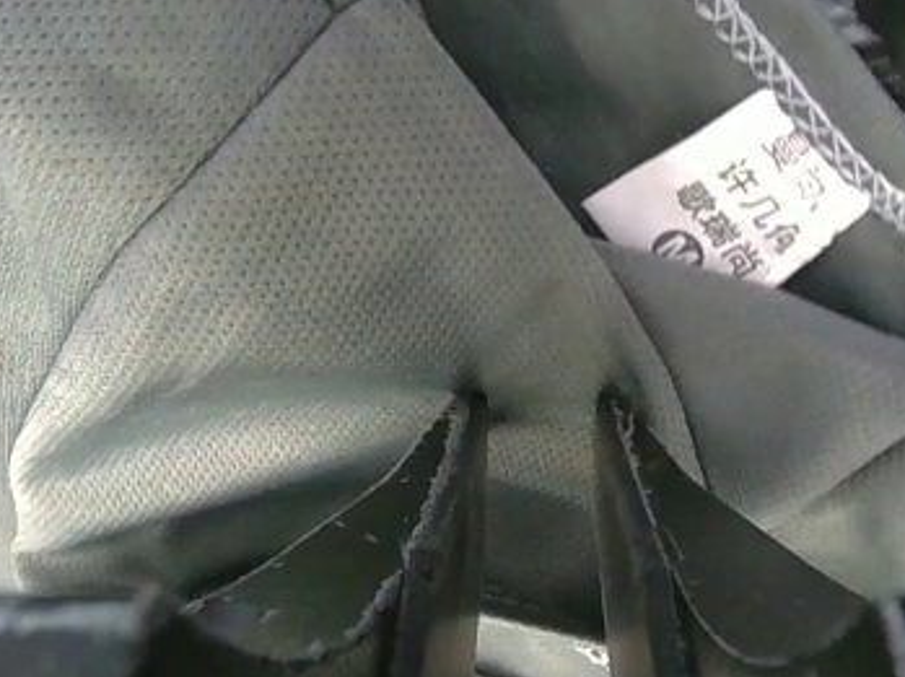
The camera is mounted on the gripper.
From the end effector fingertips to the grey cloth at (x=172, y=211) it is 59 millimeters.
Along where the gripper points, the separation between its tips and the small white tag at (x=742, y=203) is 7 millimeters.
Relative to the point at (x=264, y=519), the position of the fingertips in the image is higher.
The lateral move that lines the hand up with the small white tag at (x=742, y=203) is 25 millimeters right.
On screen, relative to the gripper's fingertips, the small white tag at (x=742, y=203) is higher.
